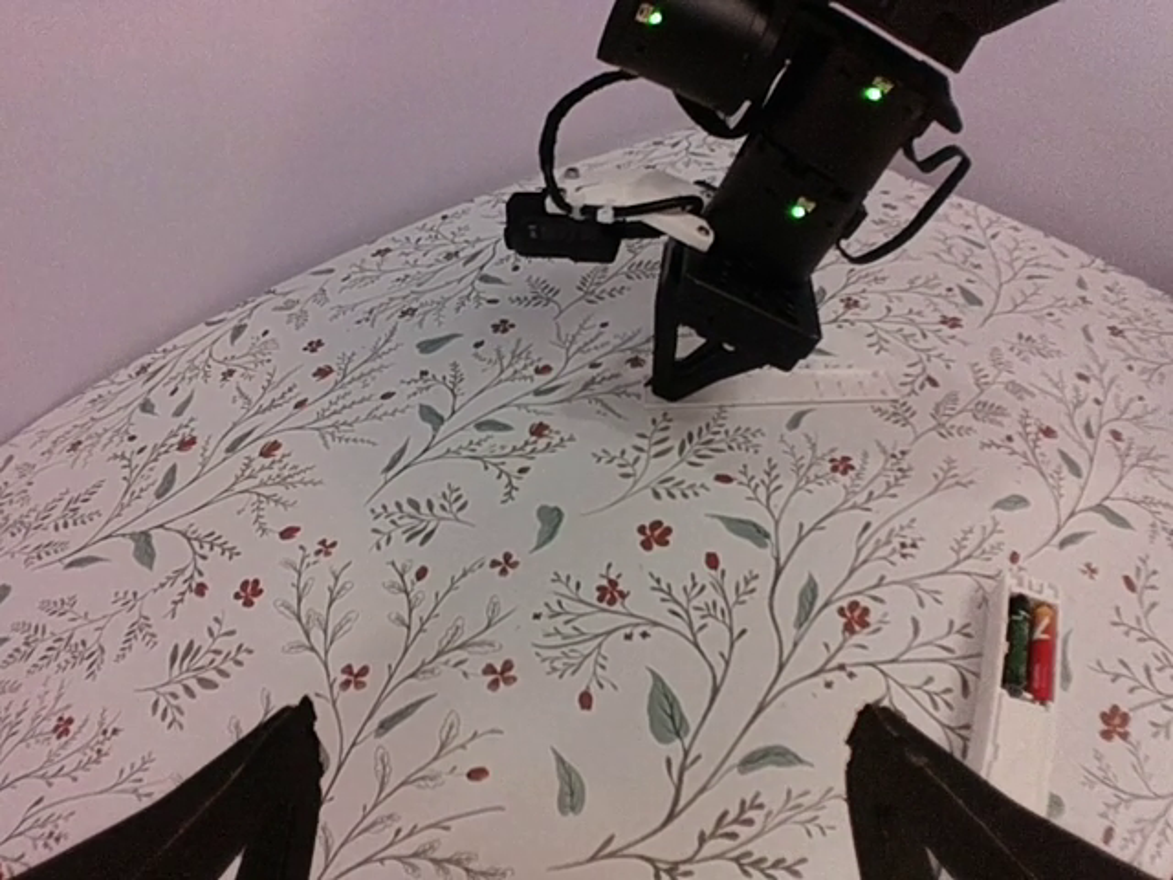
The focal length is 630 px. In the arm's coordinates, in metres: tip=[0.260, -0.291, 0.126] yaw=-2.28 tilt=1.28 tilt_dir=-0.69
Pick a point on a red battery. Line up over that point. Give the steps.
Red battery: at (1045, 627)
Going straight down, the gripper lands at: (607, 858)
Gap right in the picture ≈ 0.177 m
Gap up in the picture ≈ 0.057 m
Picture right, in the arm's axes = (cos(yaw), sin(yaw)) = (cos(-2.28), sin(-2.28)) = (-0.651, -0.759)
Picture up, in the arm's axes = (-sin(yaw), cos(yaw)) = (0.759, -0.651)
Move = gap right × picture right + gap up × picture up = 0.177 × (-0.651, -0.759) + 0.057 × (0.759, -0.651) = (-0.072, -0.171) m
Target = tip + move = (0.260, -0.291) + (-0.072, -0.171) = (0.188, -0.462) m
Distance to move = √((-0.072)² + (-0.171)²) = 0.186 m
Lined up before moving (within 0.02 m)? 0.186 ≥ 0.02, so no
